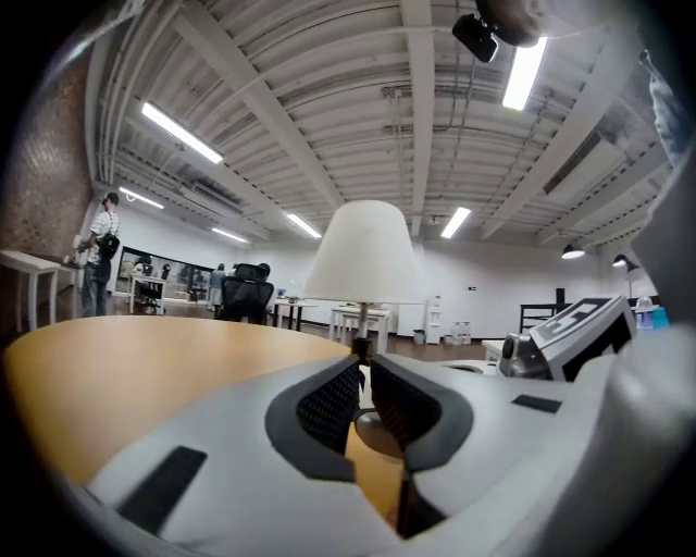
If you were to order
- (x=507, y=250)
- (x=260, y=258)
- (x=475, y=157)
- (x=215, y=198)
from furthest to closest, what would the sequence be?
(x=260, y=258), (x=507, y=250), (x=215, y=198), (x=475, y=157)

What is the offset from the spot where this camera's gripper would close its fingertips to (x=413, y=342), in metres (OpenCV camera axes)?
(1.149, 1.401, 3.110)

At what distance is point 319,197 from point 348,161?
1.159m

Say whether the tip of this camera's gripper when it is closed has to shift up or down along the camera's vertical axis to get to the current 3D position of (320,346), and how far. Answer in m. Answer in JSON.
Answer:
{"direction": "down", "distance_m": 0.233}

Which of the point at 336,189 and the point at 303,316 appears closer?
the point at 336,189

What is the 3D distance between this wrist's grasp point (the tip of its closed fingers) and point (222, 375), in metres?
0.381

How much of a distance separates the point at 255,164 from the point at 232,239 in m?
2.936

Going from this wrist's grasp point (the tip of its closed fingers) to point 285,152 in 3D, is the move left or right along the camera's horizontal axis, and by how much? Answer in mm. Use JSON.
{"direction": "left", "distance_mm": 1063}

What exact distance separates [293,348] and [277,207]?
3.680 metres

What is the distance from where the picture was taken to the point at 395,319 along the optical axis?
3776mm

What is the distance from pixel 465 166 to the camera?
1.841m

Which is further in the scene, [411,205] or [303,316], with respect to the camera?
[303,316]

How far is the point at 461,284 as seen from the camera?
3397mm

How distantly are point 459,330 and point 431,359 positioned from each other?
137.1 centimetres

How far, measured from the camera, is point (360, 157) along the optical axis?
2.004 meters

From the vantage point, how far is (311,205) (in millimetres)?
3352

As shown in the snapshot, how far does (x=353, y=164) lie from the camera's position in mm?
2164

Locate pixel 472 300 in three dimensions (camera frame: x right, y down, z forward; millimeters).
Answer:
(2584, 622, 3273)

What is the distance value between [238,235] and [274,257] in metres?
1.240

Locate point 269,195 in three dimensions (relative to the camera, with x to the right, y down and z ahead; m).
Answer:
(-1.875, -1.638, 2.968)

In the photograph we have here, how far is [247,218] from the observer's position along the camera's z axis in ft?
12.368

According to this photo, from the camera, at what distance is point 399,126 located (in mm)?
1454

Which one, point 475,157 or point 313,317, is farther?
point 313,317

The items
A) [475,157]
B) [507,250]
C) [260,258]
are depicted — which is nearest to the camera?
[475,157]

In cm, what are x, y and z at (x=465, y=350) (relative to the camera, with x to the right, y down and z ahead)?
(195.8, 142.0, 252.4)

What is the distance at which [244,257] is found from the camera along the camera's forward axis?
4.339 meters

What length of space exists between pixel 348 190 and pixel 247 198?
1931 millimetres
